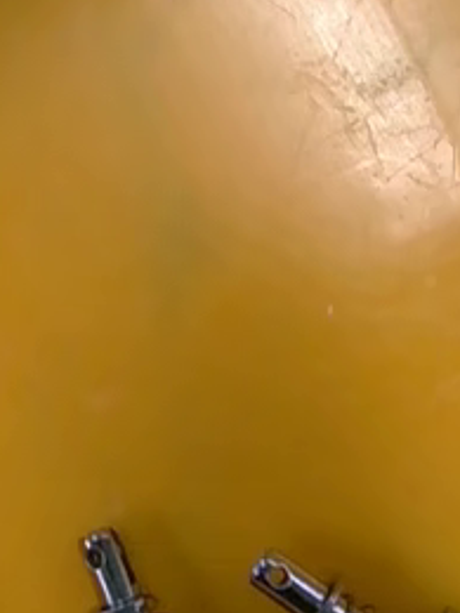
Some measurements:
The surface at (121, 116): more than 9 cm from the lens or not? (yes/no) Answer: yes
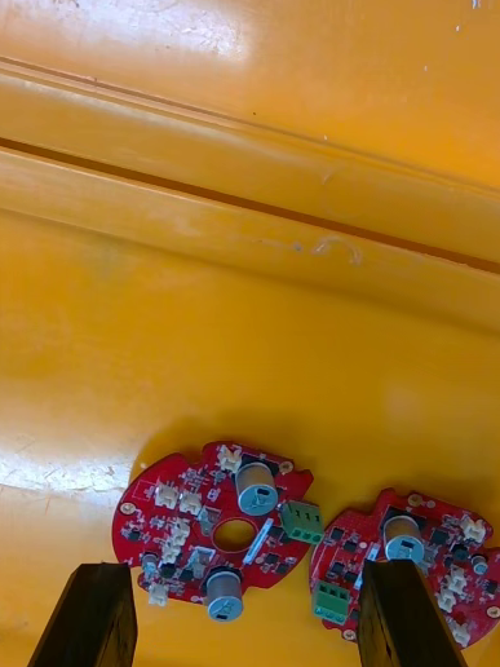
The surface at (374, 226): more than 16 cm from the lens or not? (yes/no) Answer: no
